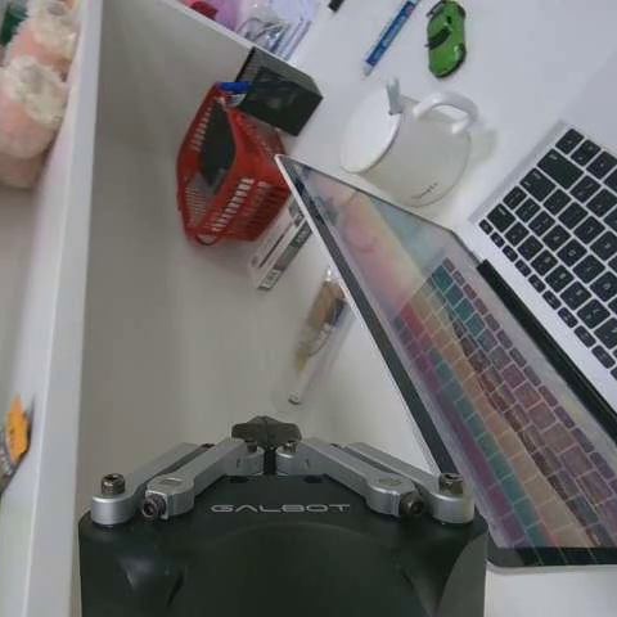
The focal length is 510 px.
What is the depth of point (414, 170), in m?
0.475
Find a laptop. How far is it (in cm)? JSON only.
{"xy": [507, 320], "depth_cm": 37.6}
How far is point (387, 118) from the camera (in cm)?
46.1
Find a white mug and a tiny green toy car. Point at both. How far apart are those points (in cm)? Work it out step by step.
White mug: at (409, 148), depth ≈ 46.0 cm
Tiny green toy car: at (446, 18), depth ≈ 52.7 cm
Offset across the image ≈ 17.1 cm
Depth offset = 52.7 - 46.0 = 6.7 cm
Total distance = √(offset across the image² + depth offset²) = √(17.1² + 6.7²) = 18.4 cm
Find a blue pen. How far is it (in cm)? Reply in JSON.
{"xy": [386, 37], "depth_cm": 62.8}
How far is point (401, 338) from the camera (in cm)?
26.2
